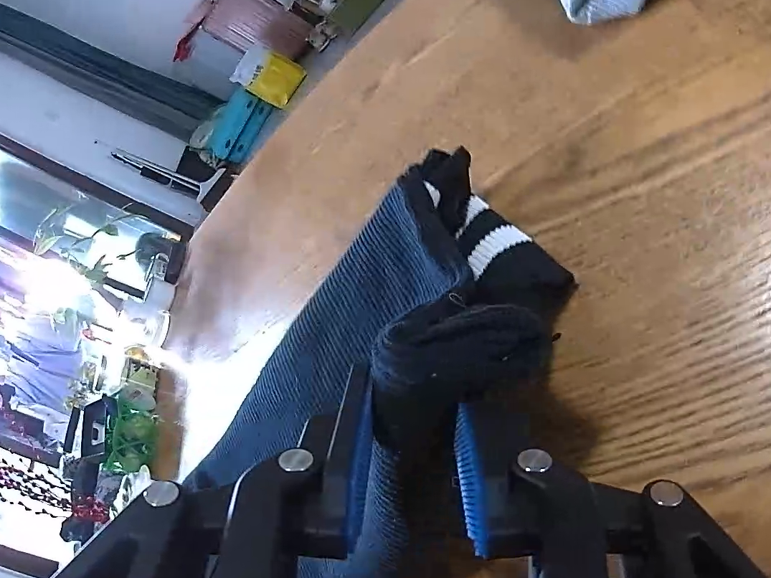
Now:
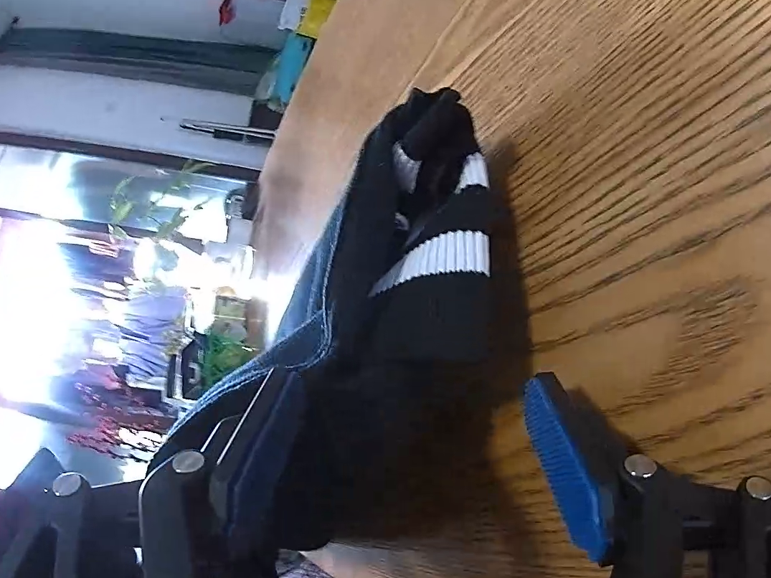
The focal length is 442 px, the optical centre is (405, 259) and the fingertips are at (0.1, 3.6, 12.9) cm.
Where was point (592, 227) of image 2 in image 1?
[624, 455]
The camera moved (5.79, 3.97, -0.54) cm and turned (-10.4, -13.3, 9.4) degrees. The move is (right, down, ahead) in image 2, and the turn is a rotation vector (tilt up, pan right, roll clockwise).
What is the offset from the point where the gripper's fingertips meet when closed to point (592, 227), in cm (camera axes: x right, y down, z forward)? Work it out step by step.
In image 1: (624, 455)
Lens distortion: too large to triangulate
Estimated depth ≈ 12.2 cm
Right of the camera ≈ 5.5 cm
Down from the camera ≈ -0.9 cm
Offset = (right, down, depth) - fingertips = (5.5, -0.9, 12.2) - (0.1, 3.6, 12.9) = (5.4, -4.5, -0.7) cm
Between the fingers? no
